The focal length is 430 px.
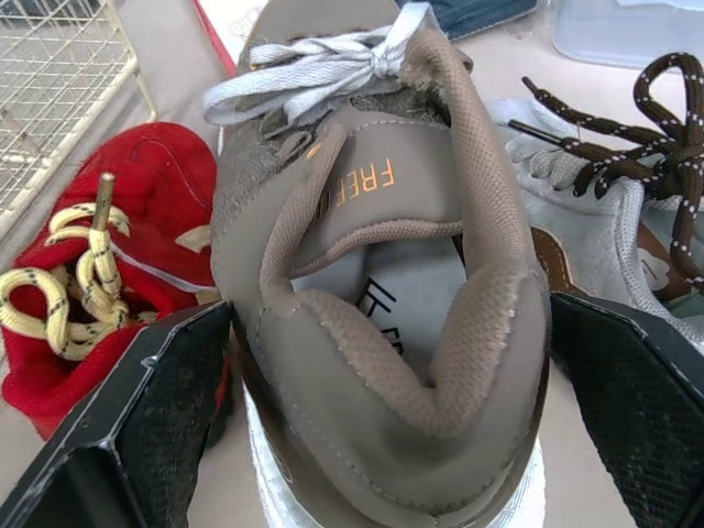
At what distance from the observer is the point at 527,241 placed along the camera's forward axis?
74mm

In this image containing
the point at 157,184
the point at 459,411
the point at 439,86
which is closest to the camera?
the point at 459,411

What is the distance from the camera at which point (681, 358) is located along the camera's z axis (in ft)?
0.21

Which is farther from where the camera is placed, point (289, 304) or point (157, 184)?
point (157, 184)

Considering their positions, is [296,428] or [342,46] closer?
[296,428]

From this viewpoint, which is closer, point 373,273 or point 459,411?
point 459,411

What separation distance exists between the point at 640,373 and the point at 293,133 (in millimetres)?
91

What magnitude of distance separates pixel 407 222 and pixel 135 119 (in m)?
0.25

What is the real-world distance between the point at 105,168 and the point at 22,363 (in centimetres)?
9.0

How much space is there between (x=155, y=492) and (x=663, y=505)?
7.5cm

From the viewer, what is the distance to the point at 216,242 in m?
0.11

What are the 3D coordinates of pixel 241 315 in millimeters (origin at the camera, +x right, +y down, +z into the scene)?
(-24, 10, 92)

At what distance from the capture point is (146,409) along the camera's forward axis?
6.2 cm

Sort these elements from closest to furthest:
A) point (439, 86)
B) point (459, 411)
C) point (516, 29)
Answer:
point (459, 411)
point (439, 86)
point (516, 29)

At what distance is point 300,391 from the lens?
0.07 metres

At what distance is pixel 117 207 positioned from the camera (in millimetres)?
173

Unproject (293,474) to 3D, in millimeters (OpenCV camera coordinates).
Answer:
(-12, 43, 88)

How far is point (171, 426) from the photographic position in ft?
0.23

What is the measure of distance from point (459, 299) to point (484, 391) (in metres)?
0.01

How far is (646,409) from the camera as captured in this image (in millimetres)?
65

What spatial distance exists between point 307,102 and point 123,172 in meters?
0.11

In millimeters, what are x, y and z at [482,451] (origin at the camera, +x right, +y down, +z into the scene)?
(19, 26, 61)

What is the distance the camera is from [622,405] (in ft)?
0.23
